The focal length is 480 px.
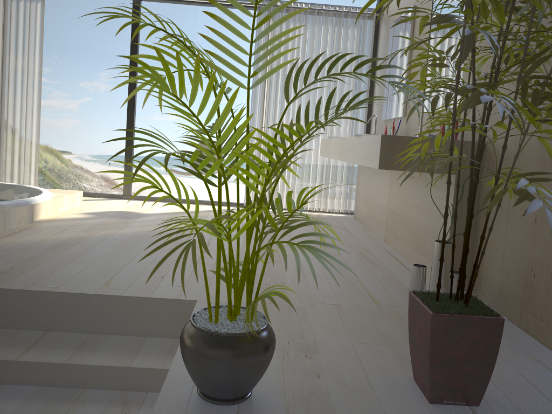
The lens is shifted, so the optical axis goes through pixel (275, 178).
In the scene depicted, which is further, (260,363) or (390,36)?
(390,36)

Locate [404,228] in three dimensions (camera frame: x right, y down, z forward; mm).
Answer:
(859, 337, 3189)

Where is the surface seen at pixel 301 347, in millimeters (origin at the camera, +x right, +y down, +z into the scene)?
(88, 579, 1635)

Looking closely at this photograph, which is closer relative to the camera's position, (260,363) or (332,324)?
(260,363)

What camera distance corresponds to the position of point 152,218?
3947 mm

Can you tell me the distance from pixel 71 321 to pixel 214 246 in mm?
1184

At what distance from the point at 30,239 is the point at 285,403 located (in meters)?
2.24

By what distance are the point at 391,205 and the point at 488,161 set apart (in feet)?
4.04

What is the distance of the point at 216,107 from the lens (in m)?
1.12

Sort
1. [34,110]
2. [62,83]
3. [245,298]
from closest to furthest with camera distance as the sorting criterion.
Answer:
[245,298], [34,110], [62,83]

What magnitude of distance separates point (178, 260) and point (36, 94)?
14.6 ft

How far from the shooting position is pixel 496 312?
1.30 metres

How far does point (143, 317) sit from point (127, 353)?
187mm

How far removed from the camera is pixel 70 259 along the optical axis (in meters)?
2.53

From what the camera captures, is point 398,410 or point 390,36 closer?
point 398,410

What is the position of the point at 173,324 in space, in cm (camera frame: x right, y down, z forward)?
(-43, 62, 203)

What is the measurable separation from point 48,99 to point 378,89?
1151 cm

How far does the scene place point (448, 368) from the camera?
4.27 ft

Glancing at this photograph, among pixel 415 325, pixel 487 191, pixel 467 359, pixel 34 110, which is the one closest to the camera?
pixel 467 359

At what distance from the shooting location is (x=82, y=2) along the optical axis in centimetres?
1371

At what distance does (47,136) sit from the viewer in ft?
44.4

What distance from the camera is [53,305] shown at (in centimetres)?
201

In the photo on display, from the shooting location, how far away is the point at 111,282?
219cm
